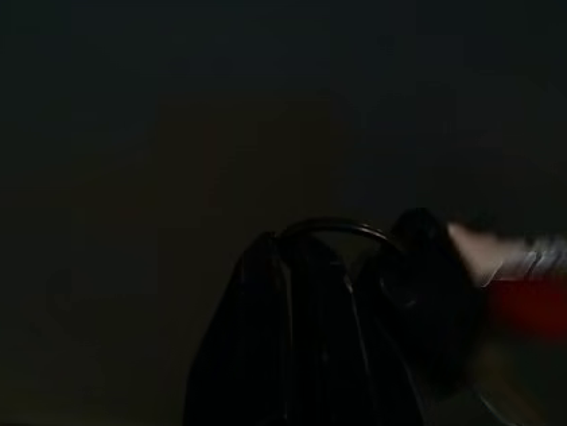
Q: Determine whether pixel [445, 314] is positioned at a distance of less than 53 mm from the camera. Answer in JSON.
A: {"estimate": false}
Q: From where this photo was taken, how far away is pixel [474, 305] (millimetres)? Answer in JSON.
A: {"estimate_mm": 117}
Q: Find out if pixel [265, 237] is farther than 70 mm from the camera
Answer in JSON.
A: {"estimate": true}
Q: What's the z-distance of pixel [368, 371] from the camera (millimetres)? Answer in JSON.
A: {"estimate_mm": 73}
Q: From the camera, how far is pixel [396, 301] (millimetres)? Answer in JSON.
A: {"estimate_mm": 103}
